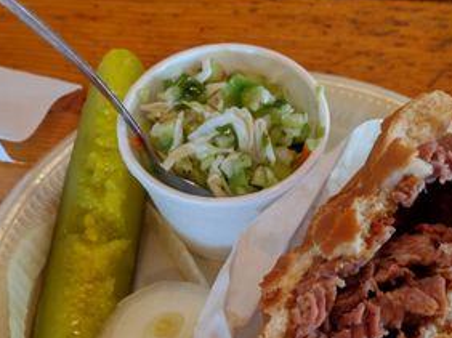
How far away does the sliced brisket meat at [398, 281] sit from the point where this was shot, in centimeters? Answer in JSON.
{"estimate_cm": 28.7}
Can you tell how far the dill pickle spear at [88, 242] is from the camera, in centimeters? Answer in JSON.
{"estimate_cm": 33.5}
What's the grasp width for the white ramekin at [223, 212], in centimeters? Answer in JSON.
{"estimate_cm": 6.5}
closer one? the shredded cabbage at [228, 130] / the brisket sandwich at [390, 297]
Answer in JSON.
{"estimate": "brisket sandwich"}
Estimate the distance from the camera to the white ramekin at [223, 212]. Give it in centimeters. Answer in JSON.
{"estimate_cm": 32.0}
